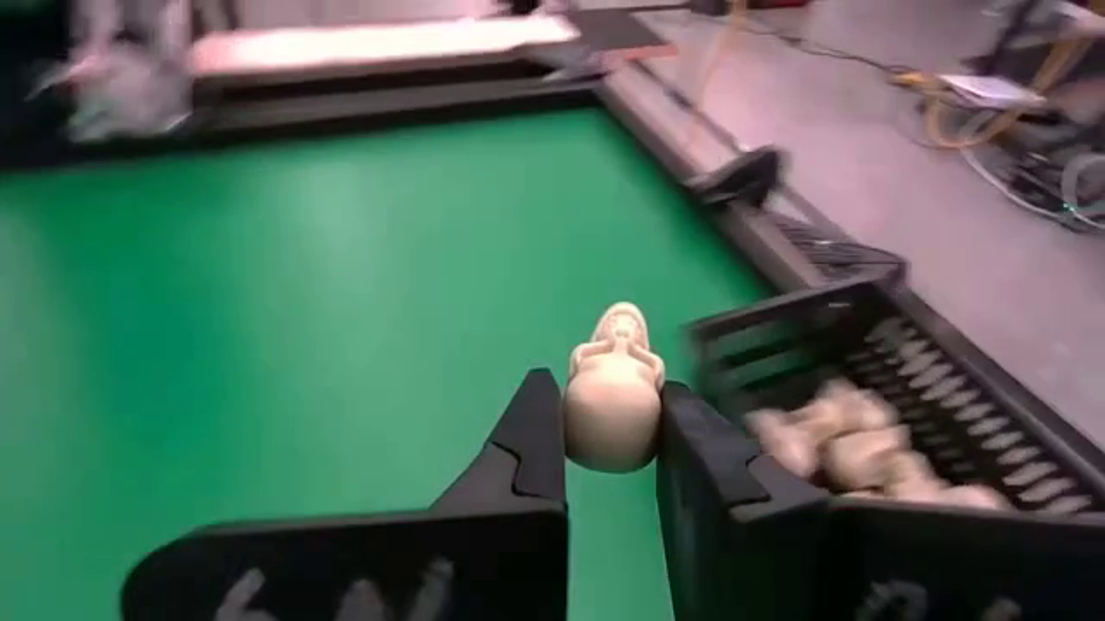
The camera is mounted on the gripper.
Q: Range to the small cream skull figurine at pixel (613, 401)? Tell me briefly.
A: 4 inches, roughly.
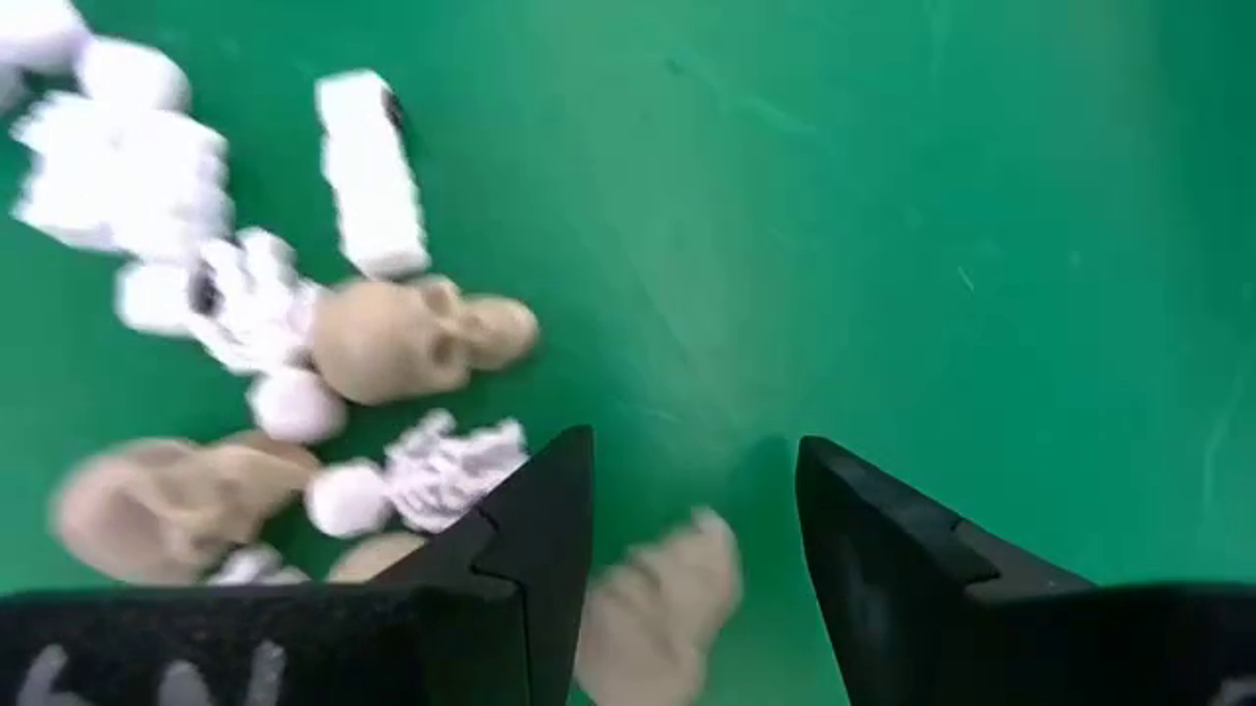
Q: Range to the cream skull at pixel (418, 338)? Tell me briefly.
A: 4 inches, roughly.
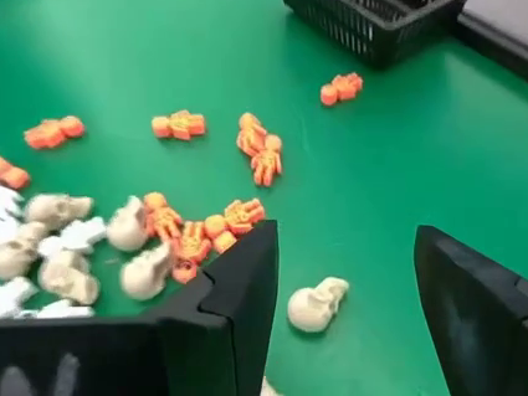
Q: Range to the cream skull at pixel (316, 303)? Tell me briefly.
A: 8 inches, roughly.
